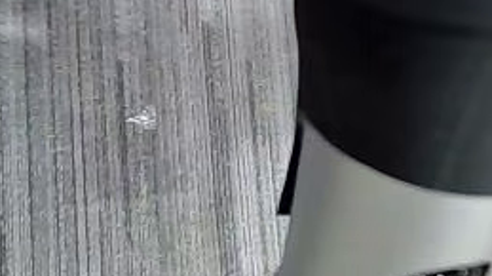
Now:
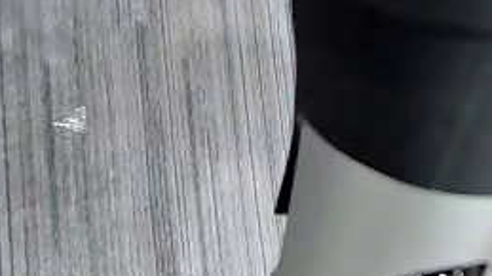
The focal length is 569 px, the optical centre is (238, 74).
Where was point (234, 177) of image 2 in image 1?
hidden
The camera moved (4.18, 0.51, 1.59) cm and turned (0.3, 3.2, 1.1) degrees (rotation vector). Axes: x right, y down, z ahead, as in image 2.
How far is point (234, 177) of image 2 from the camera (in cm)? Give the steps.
Match in image 1: hidden, so can't triangulate
Estimated depth ≈ 76.5 cm
